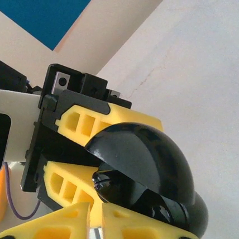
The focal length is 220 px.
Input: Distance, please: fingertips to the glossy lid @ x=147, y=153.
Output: Measured from the fingertips, the glossy lid @ x=147, y=153 is 4.1 centimetres away.
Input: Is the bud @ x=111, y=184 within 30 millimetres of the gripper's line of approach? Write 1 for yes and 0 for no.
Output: 1
